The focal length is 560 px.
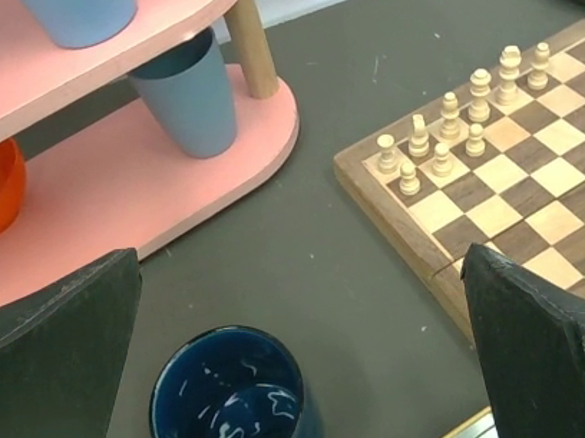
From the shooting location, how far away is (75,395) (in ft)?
0.36

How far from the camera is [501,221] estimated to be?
409mm

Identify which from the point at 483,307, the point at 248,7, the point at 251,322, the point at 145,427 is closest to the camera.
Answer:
the point at 483,307

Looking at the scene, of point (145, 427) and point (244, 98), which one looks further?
point (244, 98)

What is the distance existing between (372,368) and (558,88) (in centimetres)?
28.9

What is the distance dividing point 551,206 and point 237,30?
0.956 feet

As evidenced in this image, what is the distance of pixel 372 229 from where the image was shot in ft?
1.51

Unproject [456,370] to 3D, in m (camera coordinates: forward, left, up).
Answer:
(0.381, -0.110, -0.101)

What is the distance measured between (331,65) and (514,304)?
1.676 feet

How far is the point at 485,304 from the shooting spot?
0.432ft

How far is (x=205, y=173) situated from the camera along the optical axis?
0.50 metres

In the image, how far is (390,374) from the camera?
1.277 ft

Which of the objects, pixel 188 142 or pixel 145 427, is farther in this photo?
pixel 188 142

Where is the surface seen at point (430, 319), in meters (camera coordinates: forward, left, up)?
(0.405, -0.099, -0.072)

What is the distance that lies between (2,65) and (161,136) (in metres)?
0.19

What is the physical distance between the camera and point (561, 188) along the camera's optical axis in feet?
1.36

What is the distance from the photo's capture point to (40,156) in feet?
1.83

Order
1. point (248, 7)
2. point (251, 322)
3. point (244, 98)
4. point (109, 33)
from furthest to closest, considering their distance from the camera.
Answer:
point (244, 98)
point (248, 7)
point (251, 322)
point (109, 33)

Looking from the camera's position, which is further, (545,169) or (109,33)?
(545,169)

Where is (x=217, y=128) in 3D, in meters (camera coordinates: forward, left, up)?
(0.481, 0.065, 0.079)

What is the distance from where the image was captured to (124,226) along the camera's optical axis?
0.48 metres

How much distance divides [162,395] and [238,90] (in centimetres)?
32.1
